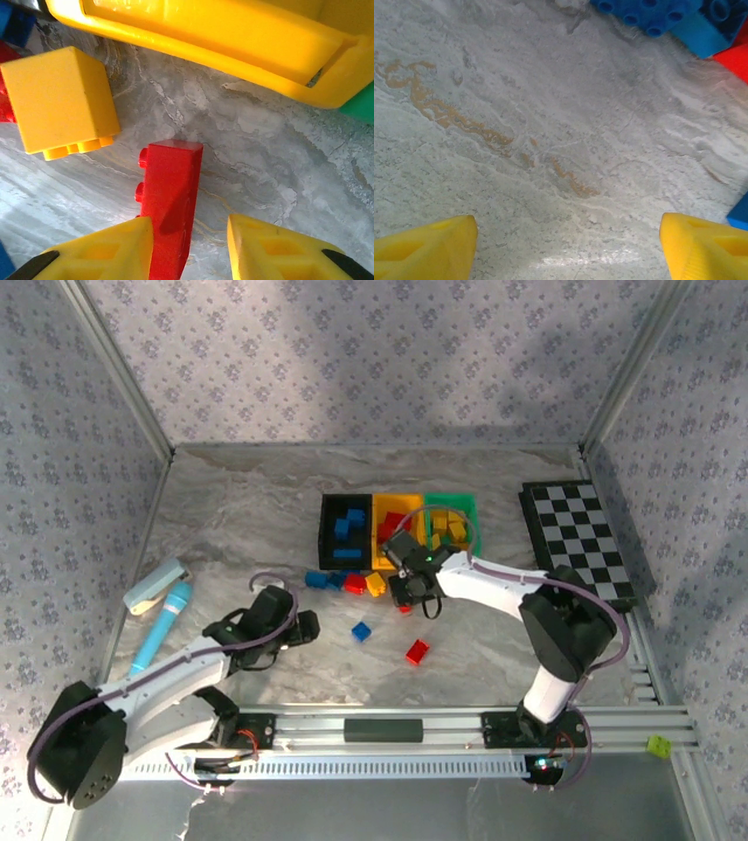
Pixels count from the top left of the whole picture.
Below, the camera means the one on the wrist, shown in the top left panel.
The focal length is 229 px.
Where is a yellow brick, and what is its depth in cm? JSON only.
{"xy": [62, 99], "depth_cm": 9.2}
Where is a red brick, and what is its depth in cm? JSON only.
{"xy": [169, 198], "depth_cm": 9.7}
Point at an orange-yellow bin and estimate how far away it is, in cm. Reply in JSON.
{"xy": [233, 41], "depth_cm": 8.1}
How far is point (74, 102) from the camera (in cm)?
9.2
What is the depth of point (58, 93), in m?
0.092
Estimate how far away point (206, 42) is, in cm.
8.4
